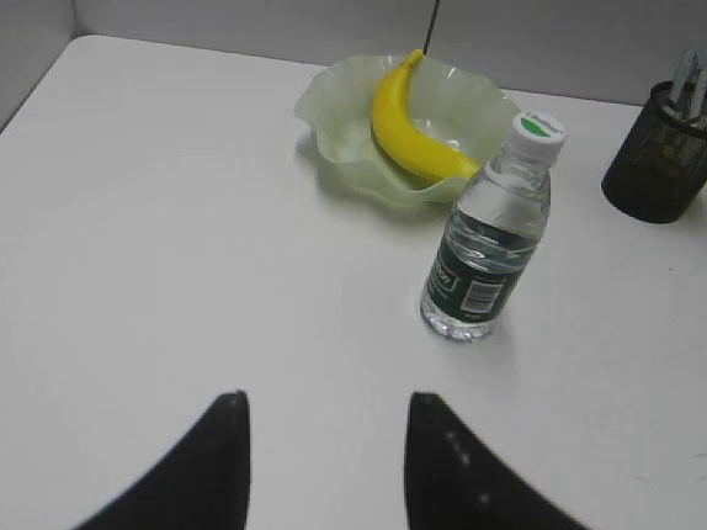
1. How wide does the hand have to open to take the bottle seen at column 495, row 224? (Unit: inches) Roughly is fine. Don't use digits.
two inches
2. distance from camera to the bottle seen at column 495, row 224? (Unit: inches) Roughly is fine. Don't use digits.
fifteen inches
